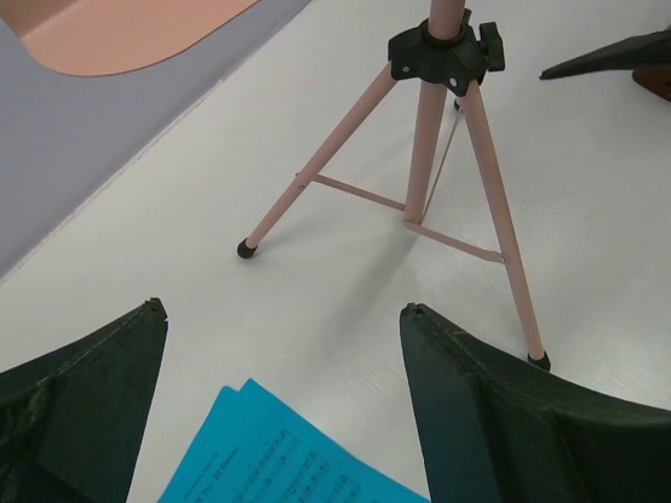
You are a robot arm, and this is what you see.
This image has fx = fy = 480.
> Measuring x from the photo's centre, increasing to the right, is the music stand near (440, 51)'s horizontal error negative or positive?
positive
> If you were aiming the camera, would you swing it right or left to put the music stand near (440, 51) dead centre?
right
